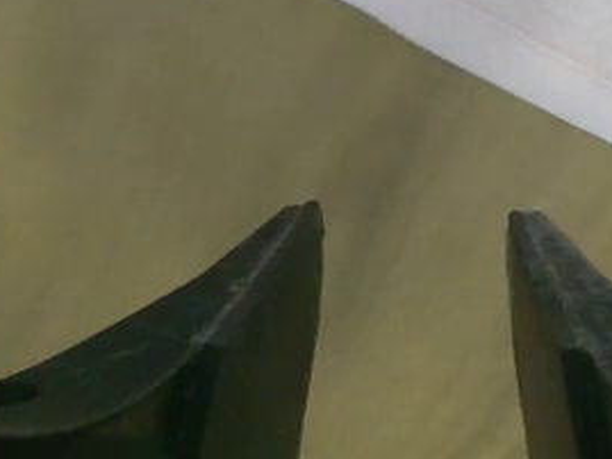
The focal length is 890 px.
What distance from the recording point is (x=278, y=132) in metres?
0.199

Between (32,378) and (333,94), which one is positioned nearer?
(32,378)

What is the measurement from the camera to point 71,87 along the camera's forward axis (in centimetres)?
20.0

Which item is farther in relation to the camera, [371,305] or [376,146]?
[371,305]

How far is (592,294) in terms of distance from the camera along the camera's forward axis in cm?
10.0

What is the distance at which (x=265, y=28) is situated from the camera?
7.24 inches

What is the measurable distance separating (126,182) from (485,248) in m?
0.085

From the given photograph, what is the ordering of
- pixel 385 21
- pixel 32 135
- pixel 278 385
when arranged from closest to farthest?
pixel 278 385
pixel 385 21
pixel 32 135

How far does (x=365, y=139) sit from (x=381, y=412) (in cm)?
8.6

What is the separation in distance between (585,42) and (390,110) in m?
0.044

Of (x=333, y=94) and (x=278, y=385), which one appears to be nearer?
(x=278, y=385)

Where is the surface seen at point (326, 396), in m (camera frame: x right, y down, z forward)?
(0.006, 0.044, 0.247)

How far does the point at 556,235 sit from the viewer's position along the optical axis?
0.125m

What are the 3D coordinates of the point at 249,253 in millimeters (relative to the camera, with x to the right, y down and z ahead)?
(-7, 3, 124)

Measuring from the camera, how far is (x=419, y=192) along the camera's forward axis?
20.3 centimetres

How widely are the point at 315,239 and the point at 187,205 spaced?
77 millimetres

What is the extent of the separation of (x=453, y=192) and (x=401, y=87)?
0.029m

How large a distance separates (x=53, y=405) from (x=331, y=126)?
0.128 m

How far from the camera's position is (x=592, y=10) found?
17.0 cm

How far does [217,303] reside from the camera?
105mm

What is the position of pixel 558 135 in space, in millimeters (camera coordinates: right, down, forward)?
(55, -20, 189)

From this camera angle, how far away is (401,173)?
7.89 inches

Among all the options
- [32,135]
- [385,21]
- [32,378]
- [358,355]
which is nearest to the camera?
[32,378]
